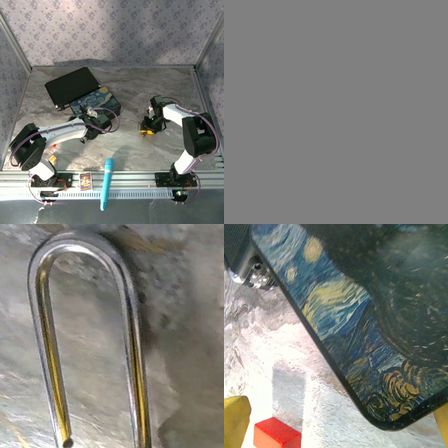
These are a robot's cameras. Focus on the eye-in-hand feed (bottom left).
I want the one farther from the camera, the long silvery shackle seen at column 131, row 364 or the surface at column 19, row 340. The more distant is the surface at column 19, row 340.
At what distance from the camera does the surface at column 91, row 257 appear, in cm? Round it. Roughly 8 centimeters from the viewpoint.
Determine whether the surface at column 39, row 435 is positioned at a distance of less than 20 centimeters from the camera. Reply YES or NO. YES
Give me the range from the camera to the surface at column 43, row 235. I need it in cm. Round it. It's 9 centimeters away.
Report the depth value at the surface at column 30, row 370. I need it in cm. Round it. Somewhere near 11 centimeters.
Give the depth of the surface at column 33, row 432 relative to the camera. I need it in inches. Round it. 5 inches.
